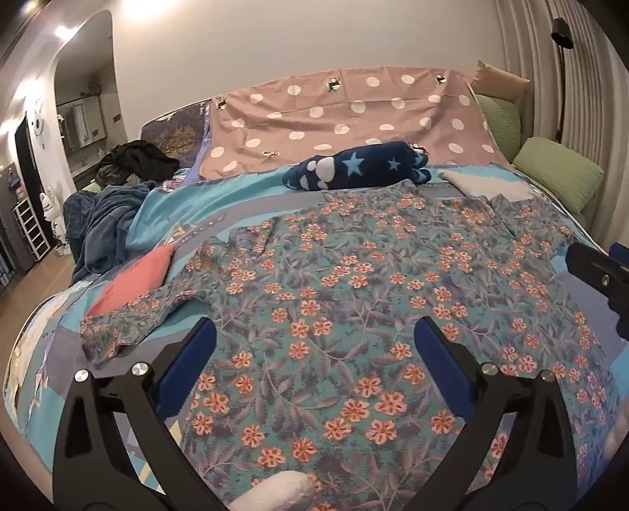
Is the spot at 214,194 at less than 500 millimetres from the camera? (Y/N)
N
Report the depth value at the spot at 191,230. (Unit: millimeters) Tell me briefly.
579 millimetres, roughly.
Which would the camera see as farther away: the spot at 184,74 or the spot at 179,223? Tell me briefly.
The spot at 184,74 is the more distant one.
